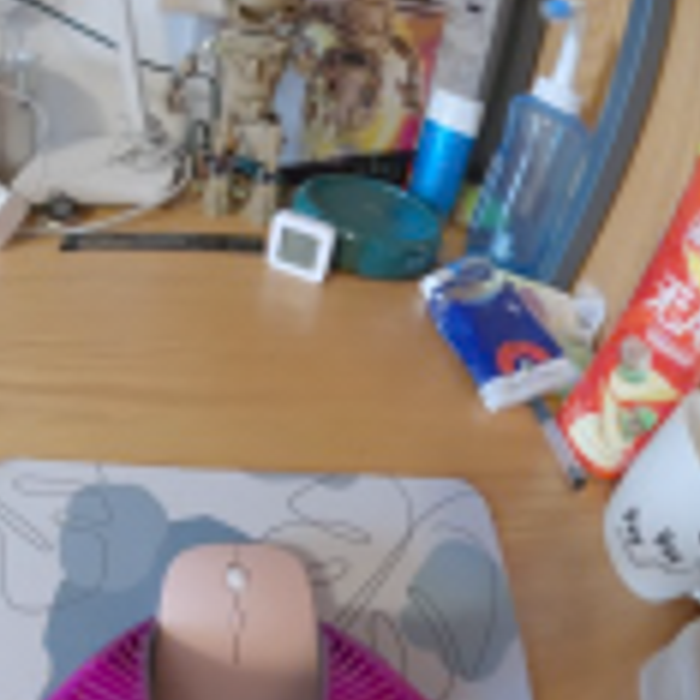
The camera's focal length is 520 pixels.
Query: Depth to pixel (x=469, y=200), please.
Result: 0.615 meters.
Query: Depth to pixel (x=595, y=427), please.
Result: 0.348 meters.
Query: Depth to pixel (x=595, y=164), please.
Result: 0.436 meters.
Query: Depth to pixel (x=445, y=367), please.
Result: 0.410 meters.
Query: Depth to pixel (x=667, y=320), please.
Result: 0.284 meters.
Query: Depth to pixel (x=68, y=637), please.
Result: 0.196 meters.
